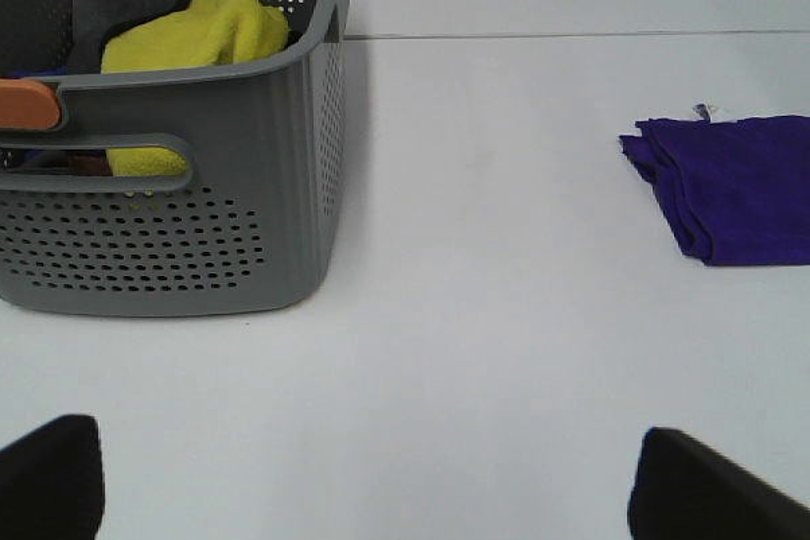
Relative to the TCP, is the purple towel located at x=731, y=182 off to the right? Yes
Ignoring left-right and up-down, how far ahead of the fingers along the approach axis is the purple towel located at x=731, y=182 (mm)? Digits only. 356
